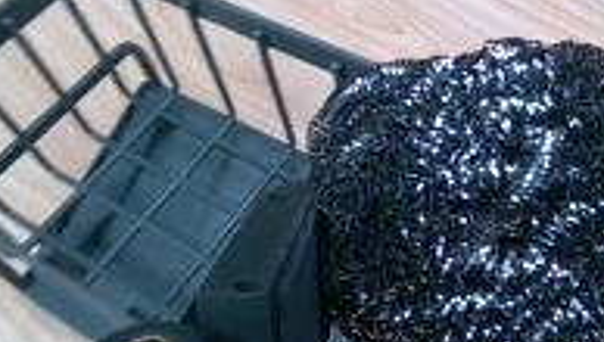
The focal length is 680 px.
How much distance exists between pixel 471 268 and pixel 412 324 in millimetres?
11

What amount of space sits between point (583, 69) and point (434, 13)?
0.25 metres

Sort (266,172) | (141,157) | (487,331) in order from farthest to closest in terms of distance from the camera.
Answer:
1. (141,157)
2. (266,172)
3. (487,331)

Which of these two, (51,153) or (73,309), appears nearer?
(73,309)

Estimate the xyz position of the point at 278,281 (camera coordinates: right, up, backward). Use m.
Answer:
(-0.002, -0.013, -0.079)

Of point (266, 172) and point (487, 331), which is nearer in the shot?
point (487, 331)

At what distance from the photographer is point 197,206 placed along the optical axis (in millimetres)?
253

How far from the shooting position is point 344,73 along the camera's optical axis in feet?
0.61

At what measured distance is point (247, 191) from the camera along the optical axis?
9.82 inches

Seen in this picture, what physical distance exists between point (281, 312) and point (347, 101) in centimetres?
4.3

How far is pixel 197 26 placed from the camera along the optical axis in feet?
0.72

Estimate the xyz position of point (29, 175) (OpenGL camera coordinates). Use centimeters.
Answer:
(-11.6, -0.3, -32.1)

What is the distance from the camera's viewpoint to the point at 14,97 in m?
0.35

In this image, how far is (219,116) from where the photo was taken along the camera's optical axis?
0.27 metres

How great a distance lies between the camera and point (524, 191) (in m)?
0.08

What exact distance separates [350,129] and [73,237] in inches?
7.40

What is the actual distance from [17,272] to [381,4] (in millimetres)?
203

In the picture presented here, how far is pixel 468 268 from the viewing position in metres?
0.08

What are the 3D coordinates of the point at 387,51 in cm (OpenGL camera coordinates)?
(4.2, 5.7, -32.5)

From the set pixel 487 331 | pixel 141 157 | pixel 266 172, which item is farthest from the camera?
pixel 141 157

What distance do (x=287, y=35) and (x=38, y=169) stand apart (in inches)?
6.78

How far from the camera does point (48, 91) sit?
13.72 inches

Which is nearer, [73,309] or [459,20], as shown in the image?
[73,309]
